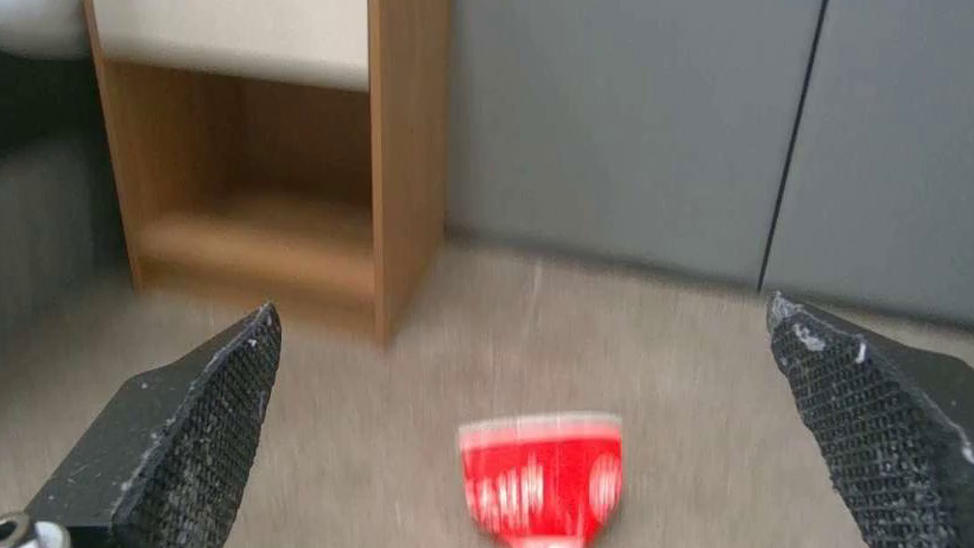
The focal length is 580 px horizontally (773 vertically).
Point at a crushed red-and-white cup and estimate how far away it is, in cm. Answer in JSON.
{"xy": [542, 483], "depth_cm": 54.0}
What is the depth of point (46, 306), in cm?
74.7
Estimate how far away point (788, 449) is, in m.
0.669
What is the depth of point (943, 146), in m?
0.789
